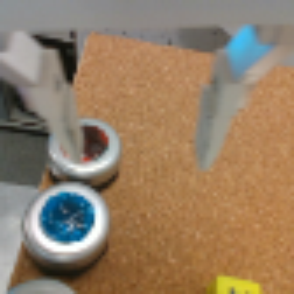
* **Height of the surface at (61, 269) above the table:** 2.2 centimetres
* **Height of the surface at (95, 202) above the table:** 4.0 centimetres
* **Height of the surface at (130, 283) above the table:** 0.0 centimetres
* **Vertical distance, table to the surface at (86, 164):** 3.9 centimetres
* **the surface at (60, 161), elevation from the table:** 3.9 centimetres
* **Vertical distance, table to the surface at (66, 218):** 4.3 centimetres
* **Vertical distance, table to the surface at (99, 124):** 3.8 centimetres
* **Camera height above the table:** 31.1 centimetres
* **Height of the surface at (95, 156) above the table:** 3.9 centimetres
